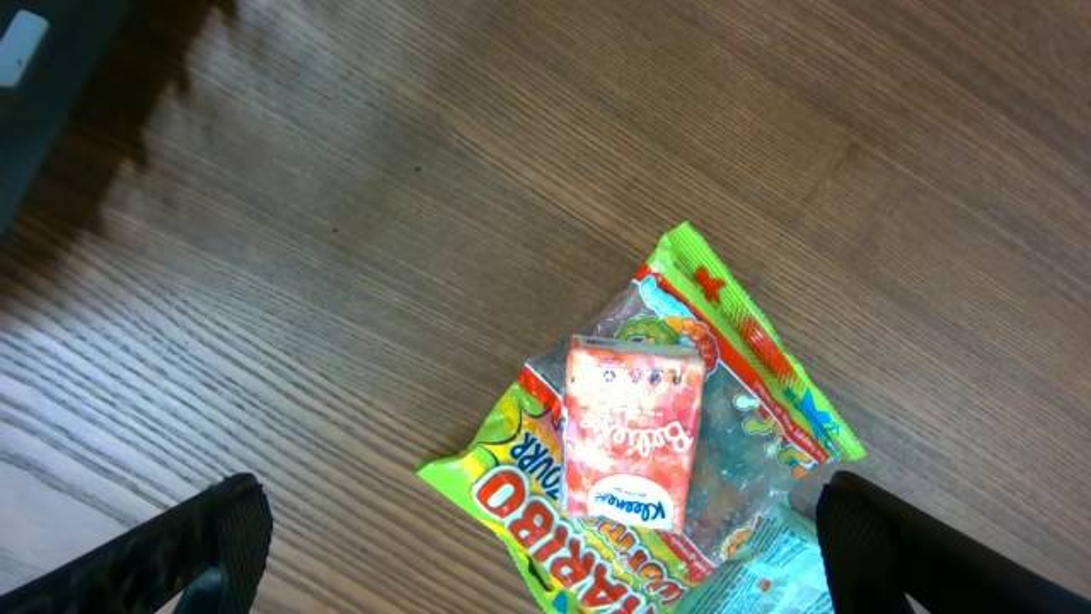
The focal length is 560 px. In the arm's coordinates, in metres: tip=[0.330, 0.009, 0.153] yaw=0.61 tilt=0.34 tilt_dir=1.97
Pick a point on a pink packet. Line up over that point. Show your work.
Pink packet: pixel (634, 382)
Where the gripper would land: (520, 335)
Error right in the image ≈ 0.041 m
Error up in the image ≈ -0.009 m
Image right, in the arm's axes = (cos(yaw), sin(yaw)) = (cos(0.61), sin(0.61)) = (0.820, 0.573)
Image up, in the arm's axes = (-sin(yaw), cos(yaw)) = (-0.573, 0.820)
Move = error right × image right + error up × image up = 0.041 × (0.820, 0.573) + (-0.009) × (-0.573, 0.820) = (0.039, 0.016) m
Goal = tip + move = (0.330, 0.009) + (0.039, 0.016) = (0.369, 0.025) m
Distance to move = √(0.039² + 0.016²) = 0.042 m
Already lined up (within 0.02 m)? 0.042 ≥ 0.02, so no
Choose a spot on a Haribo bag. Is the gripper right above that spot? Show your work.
Haribo bag: pixel (600, 565)
Where the gripper would land: (520, 335)
Error right in the image ≈ 0.035 m
Error up in the image ≈ -0.101 m
Image right, in the arm's axes = (cos(yaw), sin(yaw)) = (cos(0.61), sin(0.61)) = (0.820, 0.573)
Image up, in the arm's axes = (-sin(yaw), cos(yaw)) = (-0.573, 0.820)
Move = error right × image right + error up × image up = 0.035 × (0.820, 0.573) + (-0.101) × (-0.573, 0.820) = (0.087, -0.063) m
Goal = tip + move = (0.330, 0.009) + (0.087, -0.063) = (0.417, -0.054) m
Distance to move = √(0.087² + (-0.063)²) = 0.107 m
Lined up (within 0.02 m)? 0.107 ≥ 0.02, so no
